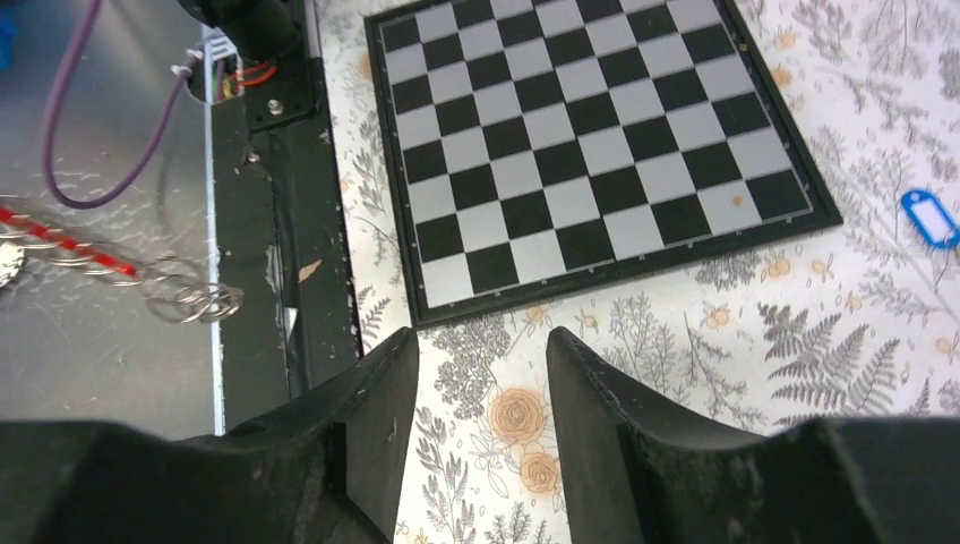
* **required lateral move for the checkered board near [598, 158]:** right
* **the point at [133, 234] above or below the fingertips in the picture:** above
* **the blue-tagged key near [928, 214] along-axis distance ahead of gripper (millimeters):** 176
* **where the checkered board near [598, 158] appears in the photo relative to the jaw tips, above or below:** above
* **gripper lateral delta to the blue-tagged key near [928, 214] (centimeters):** 32 to the right
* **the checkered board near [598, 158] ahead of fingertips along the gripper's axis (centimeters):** 24
